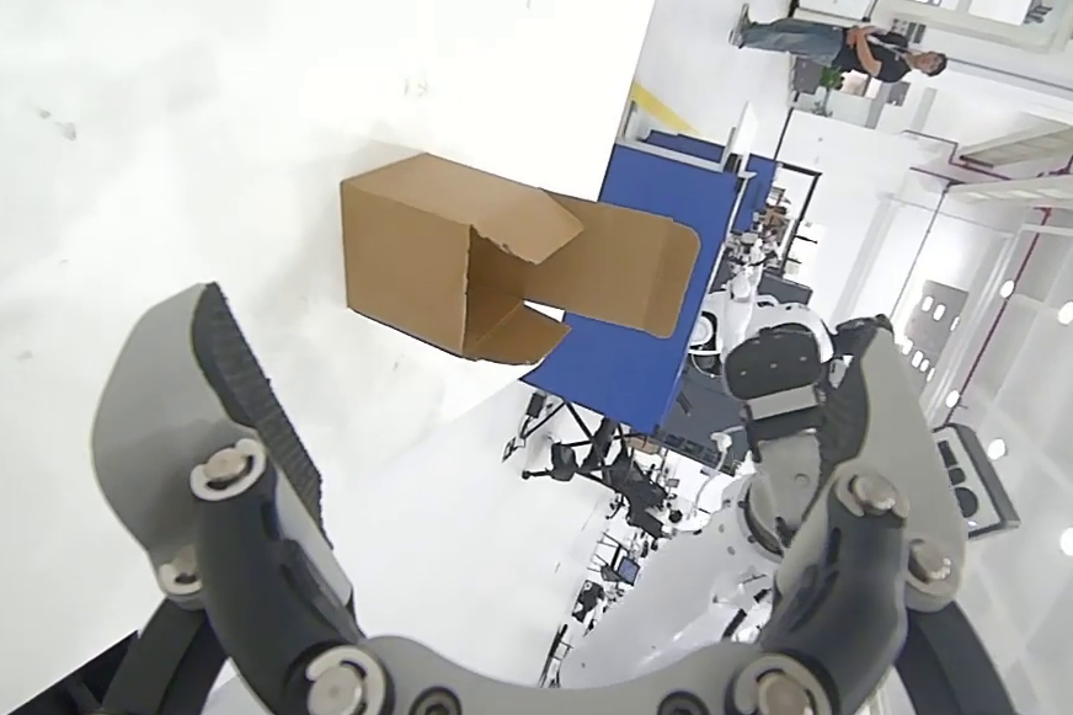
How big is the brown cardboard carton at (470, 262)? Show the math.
Real span ≈ 20.6 cm
Opposite edges: (342, 228), (677, 317)
Apparent span = √((677 - 342)² + (317 - 228)²) = 347 px
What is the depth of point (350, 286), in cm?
33.8
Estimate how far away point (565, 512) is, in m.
4.813
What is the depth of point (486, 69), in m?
0.398
